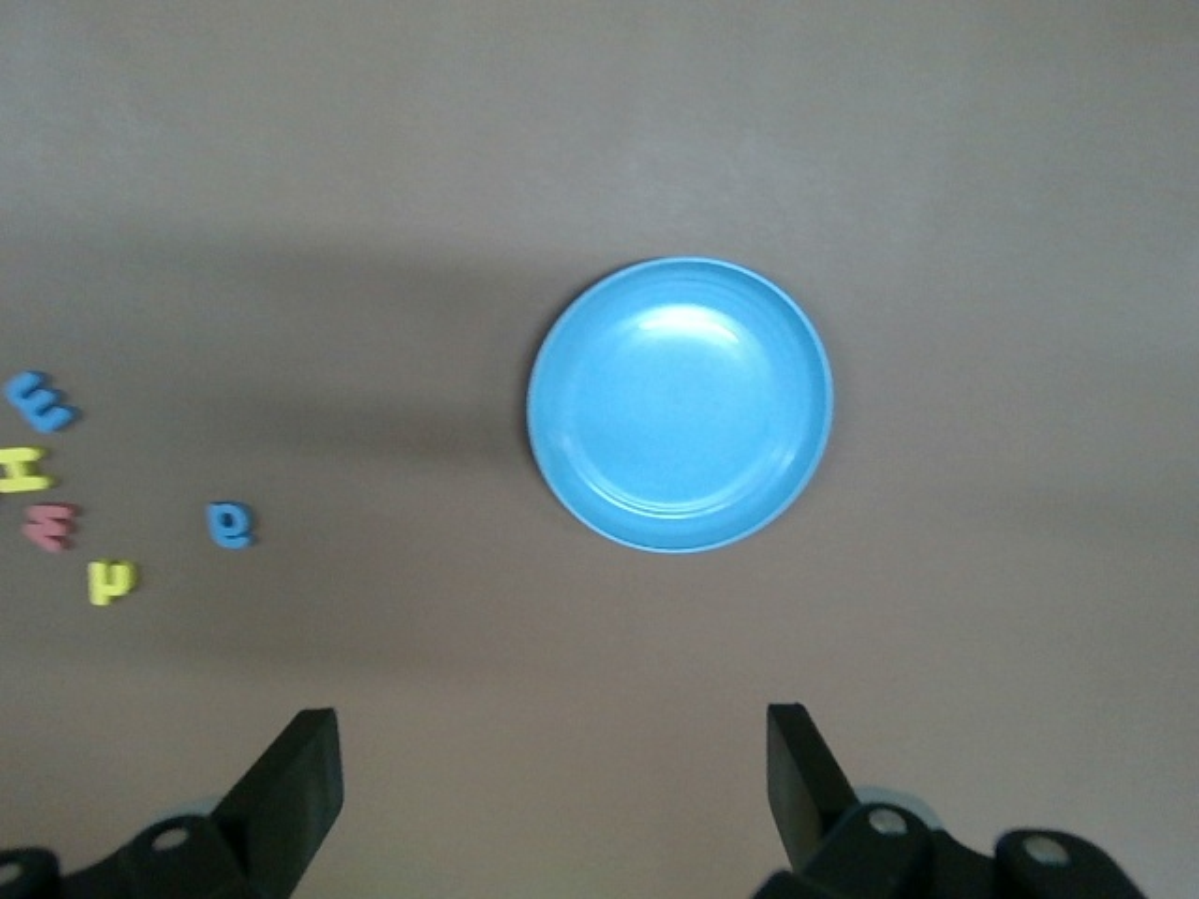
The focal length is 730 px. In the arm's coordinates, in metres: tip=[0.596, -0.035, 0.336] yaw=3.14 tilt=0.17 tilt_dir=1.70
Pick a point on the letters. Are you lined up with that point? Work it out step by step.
Letters: at (231, 523)
Where the gripper would land: (570, 404)
Gap right in the picture: about -0.239 m
Gap up in the picture: about -0.081 m
Picture right, in the arm's axes = (cos(yaw), sin(yaw)) = (cos(3.14), sin(3.14)) = (-1.000, 0.002)
Picture up, in the arm's axes = (-sin(yaw), cos(yaw)) = (-0.002, -1.000)
Move = gap right * picture right + gap up * picture up = -0.239 * (-1.000, 0.002) + (-0.081) * (-0.002, -1.000) = (0.239, 0.081) m
Target = tip + move = (0.596, -0.035) + (0.239, 0.081) = (0.835, 0.046) m
Length of the move = sqrt(0.239^2 + 0.081^2) = 0.252 m
Lined up (within 0.02 m)? 0.252 >= 0.02, so no
